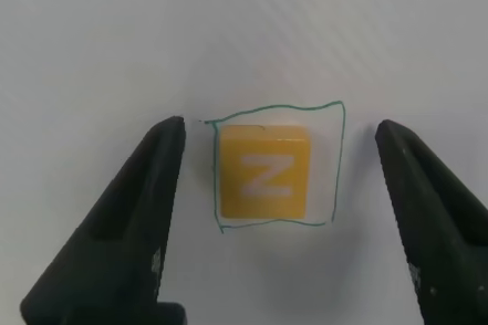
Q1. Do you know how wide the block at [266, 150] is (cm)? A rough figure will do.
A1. 3 cm.

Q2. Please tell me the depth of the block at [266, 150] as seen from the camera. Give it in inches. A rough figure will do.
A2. 5 in.

